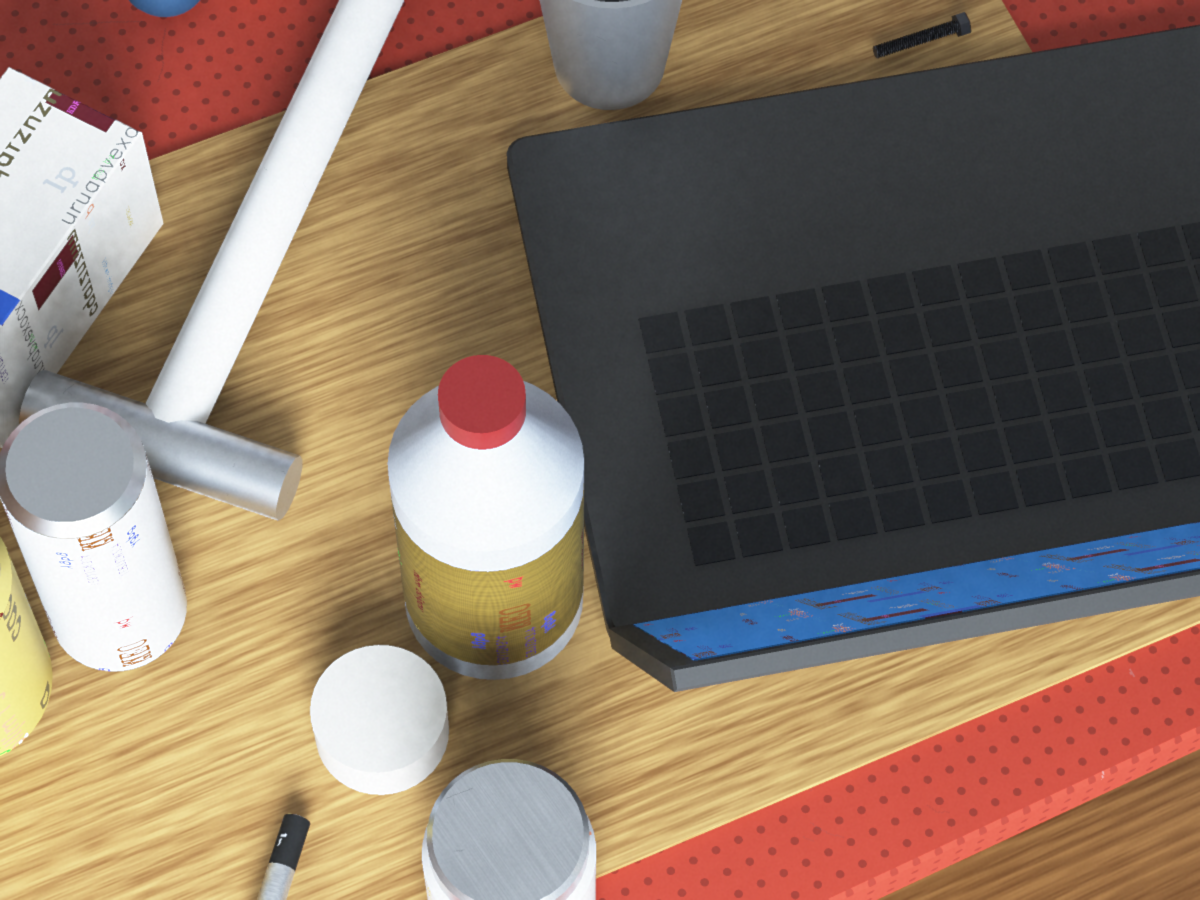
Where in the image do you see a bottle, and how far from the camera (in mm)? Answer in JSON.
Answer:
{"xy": [489, 520], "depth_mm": 1084}

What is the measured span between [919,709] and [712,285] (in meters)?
0.196

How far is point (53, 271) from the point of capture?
1.206 meters

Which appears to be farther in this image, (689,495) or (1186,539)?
(689,495)

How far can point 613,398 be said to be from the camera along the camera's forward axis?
4.071 ft

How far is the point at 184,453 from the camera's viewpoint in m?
1.214

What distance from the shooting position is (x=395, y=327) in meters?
1.268

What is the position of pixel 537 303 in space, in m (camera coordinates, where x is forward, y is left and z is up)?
(1.264, 0.025, 0.060)

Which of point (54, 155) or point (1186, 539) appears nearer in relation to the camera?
point (1186, 539)

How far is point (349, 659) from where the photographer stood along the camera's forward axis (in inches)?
46.37

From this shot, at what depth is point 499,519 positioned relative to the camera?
1.084 metres

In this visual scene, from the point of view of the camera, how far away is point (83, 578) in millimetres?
1116

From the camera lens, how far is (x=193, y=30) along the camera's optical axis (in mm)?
1333

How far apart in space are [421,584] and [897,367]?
0.228 metres

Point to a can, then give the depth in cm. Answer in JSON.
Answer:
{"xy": [93, 535], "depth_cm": 108.6}

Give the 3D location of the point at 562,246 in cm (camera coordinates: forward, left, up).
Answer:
(127.1, 1.5, 8.3)

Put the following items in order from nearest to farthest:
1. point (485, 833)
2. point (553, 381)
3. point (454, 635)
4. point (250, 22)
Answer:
point (485, 833) → point (454, 635) → point (553, 381) → point (250, 22)

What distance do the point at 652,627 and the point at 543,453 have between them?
0.106 metres

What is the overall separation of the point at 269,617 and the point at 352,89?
23.3 centimetres
